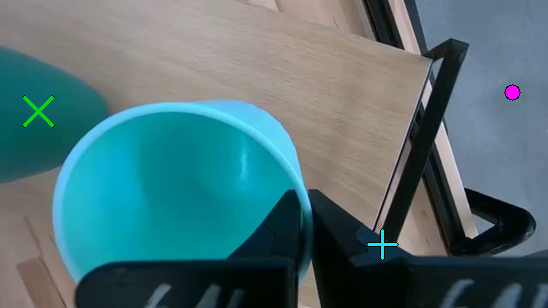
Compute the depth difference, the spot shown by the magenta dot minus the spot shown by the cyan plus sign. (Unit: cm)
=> Estimated 112.3cm.
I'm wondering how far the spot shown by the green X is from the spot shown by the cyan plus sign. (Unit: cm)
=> Estimated: 15.7cm.
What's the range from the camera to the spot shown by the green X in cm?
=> Roughly 12.9cm from the viewpoint.
